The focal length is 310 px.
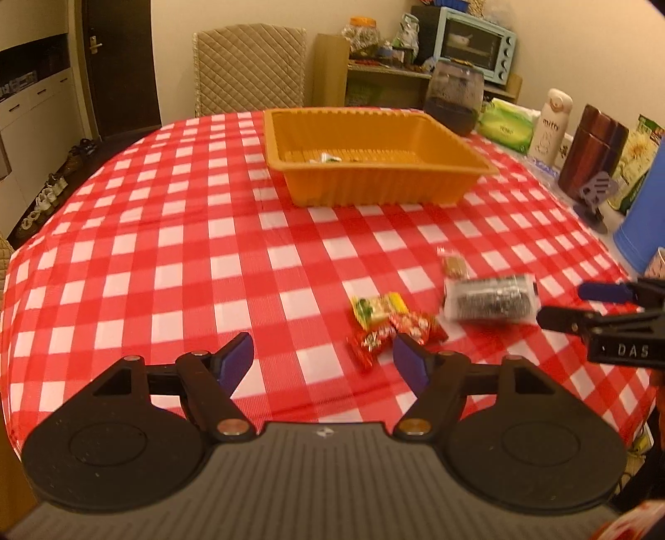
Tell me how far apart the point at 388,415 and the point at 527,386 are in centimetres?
12.8

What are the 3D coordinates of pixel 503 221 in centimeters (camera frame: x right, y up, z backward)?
(23.9, 5.4, -36.1)

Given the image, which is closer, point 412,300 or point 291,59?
point 412,300

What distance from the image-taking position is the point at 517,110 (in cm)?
56.7

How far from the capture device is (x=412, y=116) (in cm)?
45.1

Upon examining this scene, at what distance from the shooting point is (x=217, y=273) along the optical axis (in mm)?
263

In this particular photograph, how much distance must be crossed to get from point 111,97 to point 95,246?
299.9 cm

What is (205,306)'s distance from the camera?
237 mm

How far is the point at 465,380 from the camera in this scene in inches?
3.21

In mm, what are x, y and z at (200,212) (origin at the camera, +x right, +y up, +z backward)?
(-137, 55, -323)

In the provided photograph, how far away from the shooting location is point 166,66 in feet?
3.36

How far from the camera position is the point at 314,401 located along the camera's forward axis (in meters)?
0.19

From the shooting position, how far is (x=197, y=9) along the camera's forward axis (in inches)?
34.94

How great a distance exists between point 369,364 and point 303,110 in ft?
1.22

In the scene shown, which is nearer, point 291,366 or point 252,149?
point 291,366

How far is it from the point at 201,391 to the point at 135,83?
3.15 meters

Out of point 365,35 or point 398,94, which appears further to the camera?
point 398,94

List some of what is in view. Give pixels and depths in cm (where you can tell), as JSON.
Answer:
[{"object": "white bottle", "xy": [551, 127], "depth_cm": 46.3}, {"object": "orange ribbed plastic basket", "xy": [373, 182], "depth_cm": 31.8}, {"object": "tabletop", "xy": [166, 257], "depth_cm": 27.2}, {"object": "brown wooden cylinder", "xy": [592, 148]}, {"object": "dark round jar", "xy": [455, 99], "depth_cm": 53.3}]
